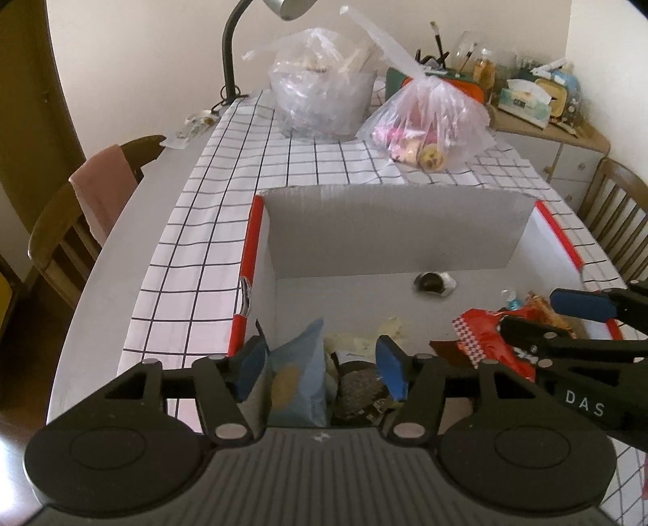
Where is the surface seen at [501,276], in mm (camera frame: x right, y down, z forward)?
(206, 8, 300)

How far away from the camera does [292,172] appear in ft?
1.49

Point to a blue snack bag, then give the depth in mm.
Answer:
(300, 376), 179 mm

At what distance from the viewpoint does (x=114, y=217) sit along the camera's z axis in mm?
565

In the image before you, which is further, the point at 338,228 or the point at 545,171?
the point at 545,171

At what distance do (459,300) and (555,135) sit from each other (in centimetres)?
75.5

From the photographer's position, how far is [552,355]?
104 millimetres

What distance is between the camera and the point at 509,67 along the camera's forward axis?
67.2 cm

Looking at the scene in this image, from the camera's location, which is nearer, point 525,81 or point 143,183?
point 143,183

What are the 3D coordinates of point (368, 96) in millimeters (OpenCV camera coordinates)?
(87, -311, 479)

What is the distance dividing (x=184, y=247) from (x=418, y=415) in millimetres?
344

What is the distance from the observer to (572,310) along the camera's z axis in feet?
0.48

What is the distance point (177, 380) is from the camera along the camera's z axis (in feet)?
0.27

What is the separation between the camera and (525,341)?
0.15m

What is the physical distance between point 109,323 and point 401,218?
319 millimetres

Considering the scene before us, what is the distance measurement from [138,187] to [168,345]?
34.7 cm

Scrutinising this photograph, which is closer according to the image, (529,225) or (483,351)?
(483,351)

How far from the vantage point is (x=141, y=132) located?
76.8 centimetres
